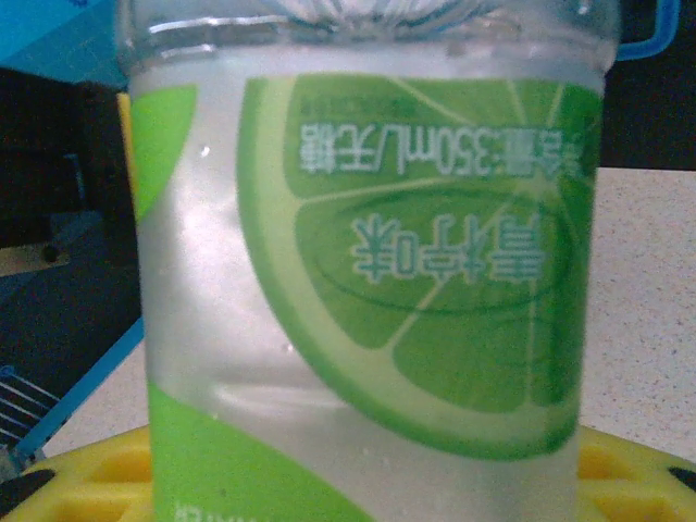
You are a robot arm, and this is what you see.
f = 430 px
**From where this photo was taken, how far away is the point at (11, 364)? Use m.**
0.646

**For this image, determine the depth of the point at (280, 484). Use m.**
0.052

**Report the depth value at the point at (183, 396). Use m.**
0.056

